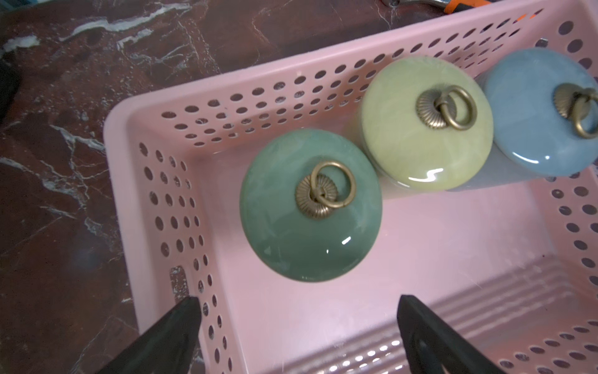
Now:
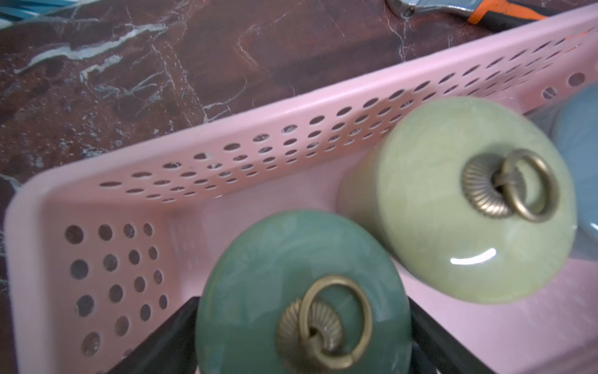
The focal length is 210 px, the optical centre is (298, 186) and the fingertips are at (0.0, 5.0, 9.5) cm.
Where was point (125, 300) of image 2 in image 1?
[174, 207]
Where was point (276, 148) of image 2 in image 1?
[288, 100]
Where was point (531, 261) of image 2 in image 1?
[459, 157]
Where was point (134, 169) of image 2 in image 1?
[187, 103]
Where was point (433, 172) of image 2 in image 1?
[397, 101]
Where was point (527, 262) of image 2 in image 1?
[457, 158]
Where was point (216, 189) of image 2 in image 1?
[236, 138]
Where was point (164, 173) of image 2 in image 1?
[205, 111]
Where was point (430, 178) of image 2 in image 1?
[396, 105]
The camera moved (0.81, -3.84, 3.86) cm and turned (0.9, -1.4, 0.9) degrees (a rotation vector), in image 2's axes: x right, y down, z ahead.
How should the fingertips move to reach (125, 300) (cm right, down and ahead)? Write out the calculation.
Same point in image 1: (174, 207)
Lens distortion: small
With the camera's turn undone = (174, 207) rotated by (-0.9, 1.4, -0.9) degrees = (181, 212)
Disparity in y = 212 - 300 = -88 px
Pixels from centre = 212 - 186 = 26 px
Depth = (focal length * move down - pixels from centre * move ahead) / disparity = (210 * (-3.84) - 26 * 3.86) / (-88) = (-806.4 - 100.36) / (-88) = -906.76 / (-88) = 10.3 cm
Right of the camera ≈ -8.5 cm
Down from the camera ≈ 5.3 cm
Offset = (right, down, depth) - fingertips = (-8.5, 5.3, 10.3) - (0.0, 5.0, 9.5) = (-8.5, 0.3, 0.8) cm
Between the fingers? no
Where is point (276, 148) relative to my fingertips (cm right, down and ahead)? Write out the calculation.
Same point in image 1: (288, 100)
Lens distortion: small, but non-square pixels can throw off triangulation
Depth by eye ≈ 12.1 cm
Right of the camera ≈ -1.3 cm
Down from the camera ≈ -2.0 cm
Offset = (right, down, depth) - fingertips = (-1.3, -2.0, 12.1) - (0.0, 5.0, 9.5) = (-1.3, -7.0, 2.6) cm
Between the fingers? no
